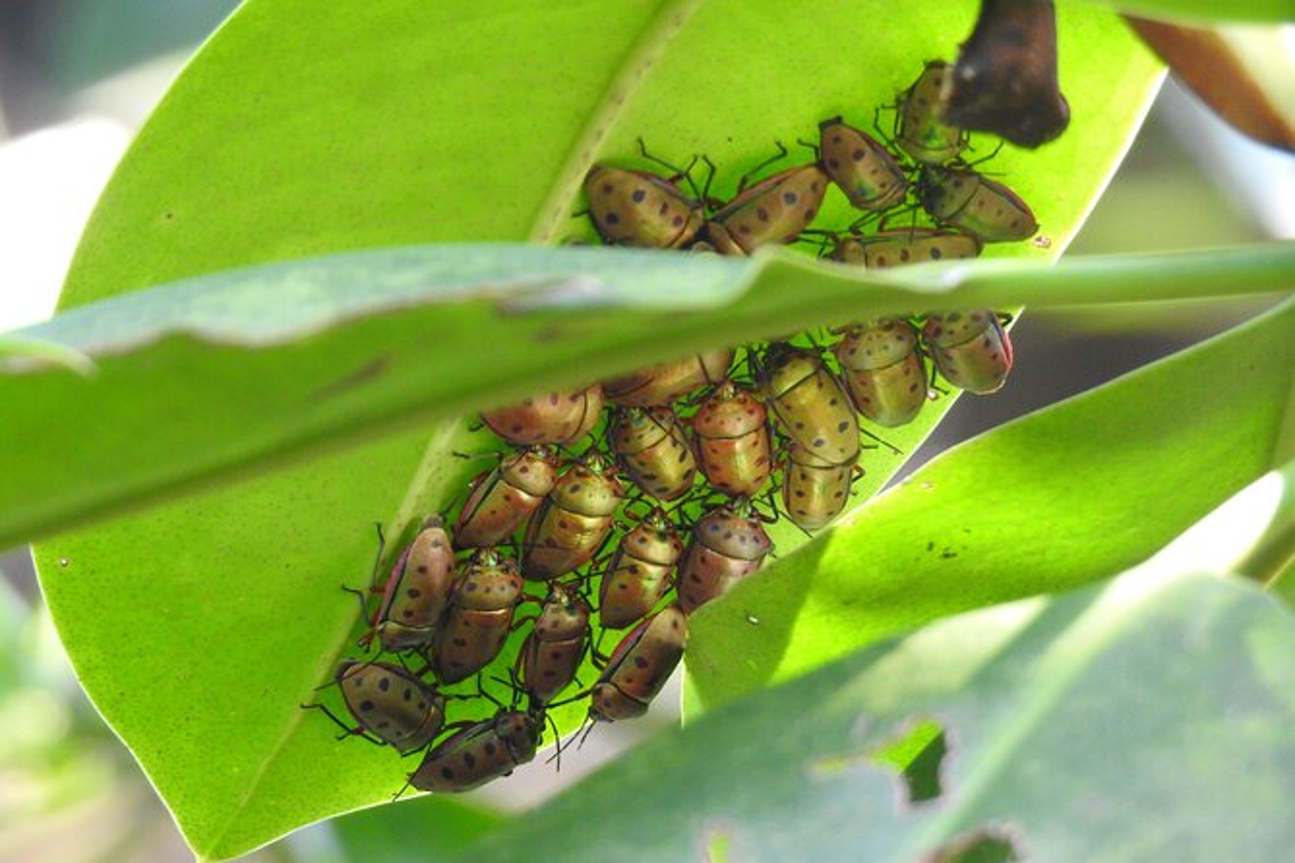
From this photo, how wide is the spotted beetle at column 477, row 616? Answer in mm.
8 mm.
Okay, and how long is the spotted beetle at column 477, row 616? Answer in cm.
1.6 cm.
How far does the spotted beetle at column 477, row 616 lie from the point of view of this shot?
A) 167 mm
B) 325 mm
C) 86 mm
B
